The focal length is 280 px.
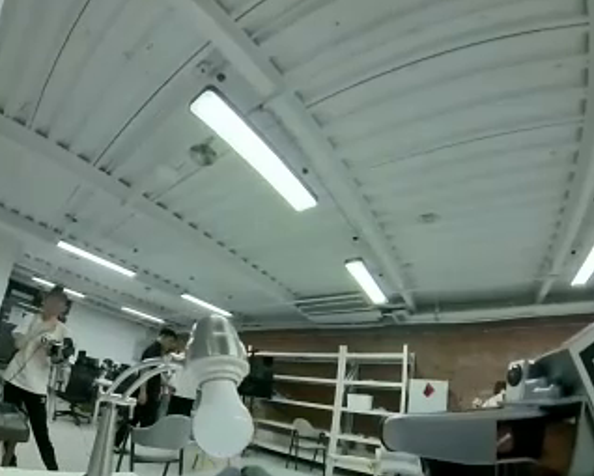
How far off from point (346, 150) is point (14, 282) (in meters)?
6.043

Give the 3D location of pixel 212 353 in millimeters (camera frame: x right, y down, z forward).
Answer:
(-69, 93, 209)

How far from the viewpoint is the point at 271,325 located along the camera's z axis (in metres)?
5.506

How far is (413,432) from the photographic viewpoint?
159 millimetres

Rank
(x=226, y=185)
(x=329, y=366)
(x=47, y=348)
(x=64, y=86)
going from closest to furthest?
(x=47, y=348) < (x=64, y=86) < (x=226, y=185) < (x=329, y=366)

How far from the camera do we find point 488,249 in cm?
321.1

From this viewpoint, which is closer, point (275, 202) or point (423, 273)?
point (275, 202)

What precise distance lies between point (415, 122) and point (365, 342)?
12.645 ft

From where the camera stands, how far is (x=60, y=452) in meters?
1.645

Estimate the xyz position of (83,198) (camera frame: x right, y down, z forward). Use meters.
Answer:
(-2.502, -0.624, 2.884)

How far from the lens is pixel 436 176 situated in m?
2.449

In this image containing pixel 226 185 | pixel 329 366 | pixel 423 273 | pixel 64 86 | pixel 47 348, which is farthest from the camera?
pixel 329 366

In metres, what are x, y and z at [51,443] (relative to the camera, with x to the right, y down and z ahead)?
(-1.769, 1.400, 1.174)

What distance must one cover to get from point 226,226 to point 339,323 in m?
3.041

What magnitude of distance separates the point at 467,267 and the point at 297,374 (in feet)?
10.766

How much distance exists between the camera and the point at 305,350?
17.281 ft

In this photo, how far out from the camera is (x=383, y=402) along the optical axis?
12.948 ft

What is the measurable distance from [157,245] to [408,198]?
327.2 cm

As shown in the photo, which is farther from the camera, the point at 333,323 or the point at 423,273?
the point at 333,323

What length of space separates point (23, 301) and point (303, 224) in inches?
213.39

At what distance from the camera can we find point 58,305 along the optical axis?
1.562 meters

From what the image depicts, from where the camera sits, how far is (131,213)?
3.174 meters

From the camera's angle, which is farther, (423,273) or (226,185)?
(423,273)
